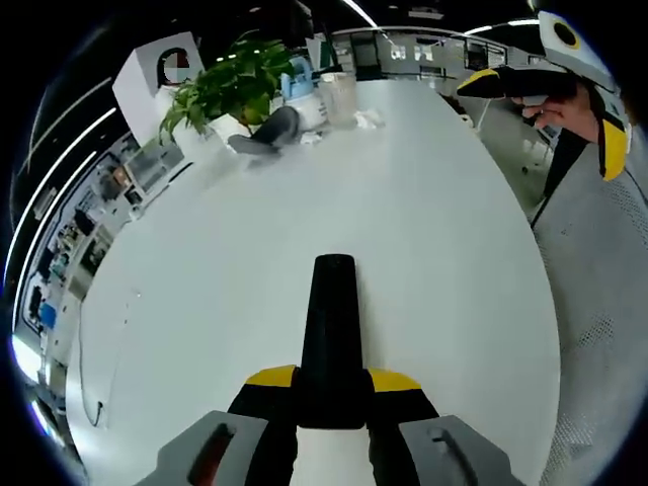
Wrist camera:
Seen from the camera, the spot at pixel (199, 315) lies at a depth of 8.2 in.
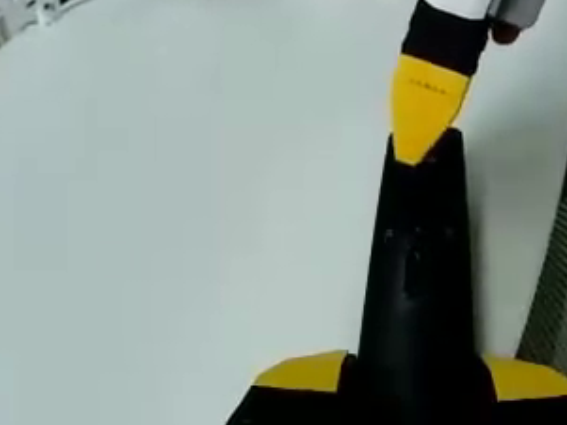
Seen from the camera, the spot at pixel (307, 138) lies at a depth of 8.7 in.
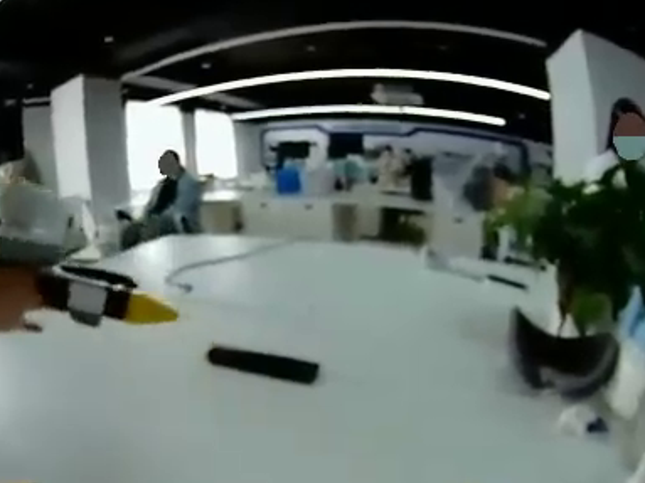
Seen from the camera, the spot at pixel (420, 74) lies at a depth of 180.2 in.
